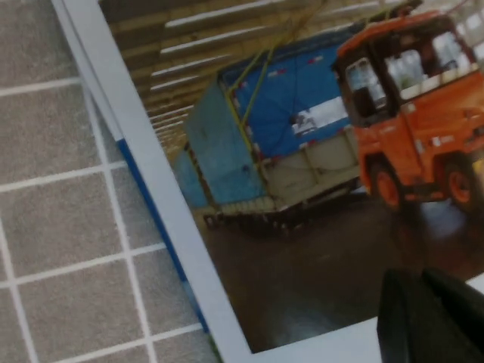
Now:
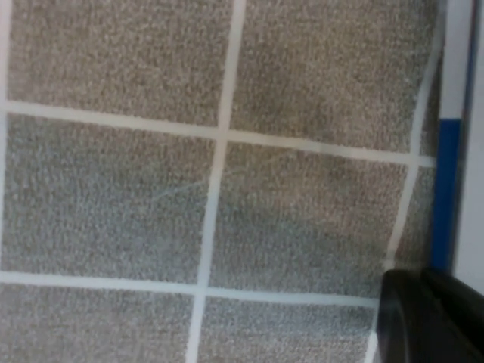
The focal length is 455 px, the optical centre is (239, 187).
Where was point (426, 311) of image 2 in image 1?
on the gripper
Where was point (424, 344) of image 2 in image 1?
on the gripper
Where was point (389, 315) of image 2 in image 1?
on the gripper
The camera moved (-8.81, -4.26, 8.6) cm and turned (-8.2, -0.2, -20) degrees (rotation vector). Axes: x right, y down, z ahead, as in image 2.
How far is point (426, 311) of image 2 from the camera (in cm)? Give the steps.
Same point in image 1: it moves with the camera, so can't triangulate
Estimated depth ≈ 8.8 cm
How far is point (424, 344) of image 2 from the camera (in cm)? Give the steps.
Same point in image 1: it moves with the camera, so can't triangulate
Estimated depth ≈ 7.8 cm
